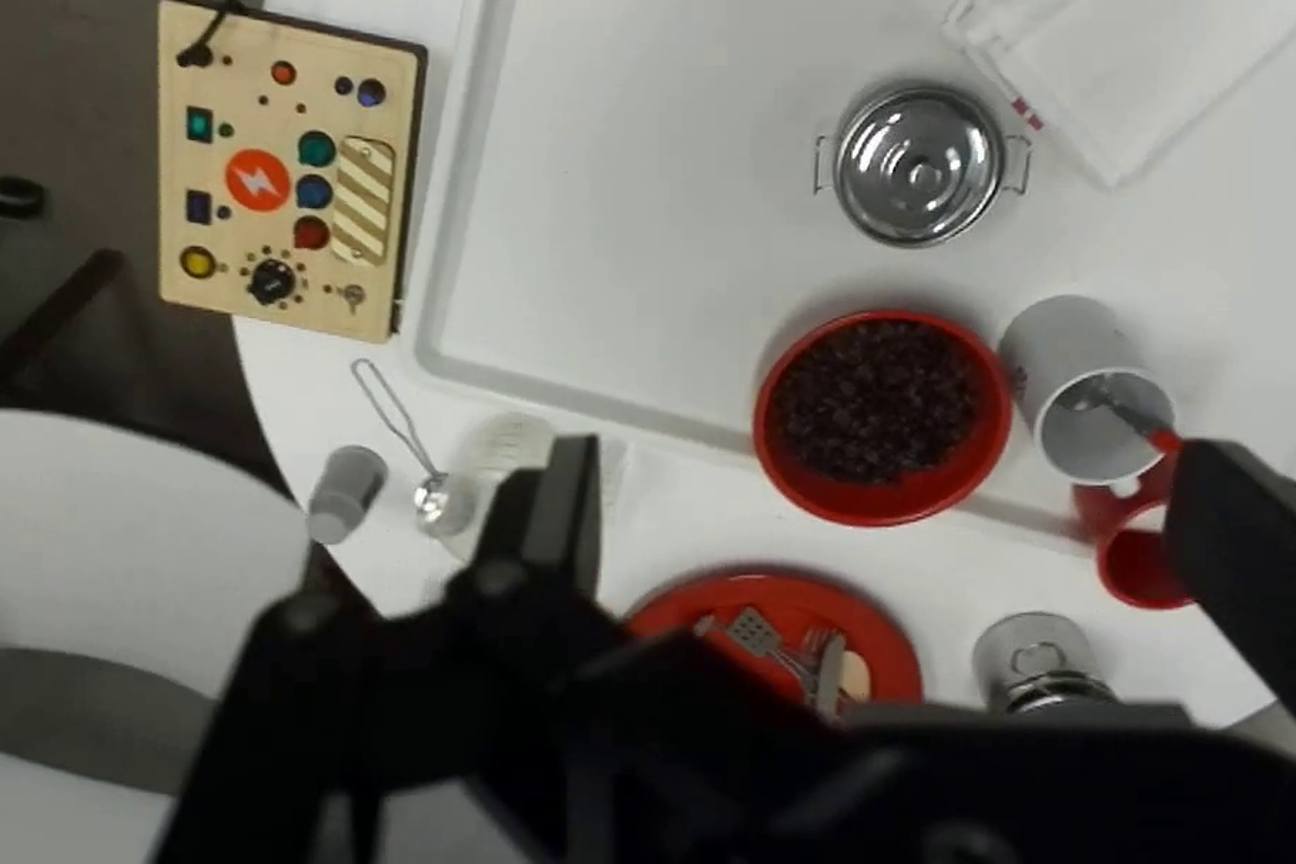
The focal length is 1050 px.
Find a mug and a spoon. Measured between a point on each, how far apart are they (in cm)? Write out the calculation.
Mug: at (1054, 338), depth ~ 64.9 cm
Spoon: at (1125, 412), depth ~ 64.9 cm
Offset in the image plane ~ 6.4 cm
Depth offset = 64.9 - 64.9 = 0.0 cm
Distance = sqrt(offset in the image plane**2 + depth offset**2) = sqrt(6.4**2 + 0.0**2) = 6.4 cm
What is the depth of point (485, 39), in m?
0.622
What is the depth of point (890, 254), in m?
0.674
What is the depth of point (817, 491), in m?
0.709
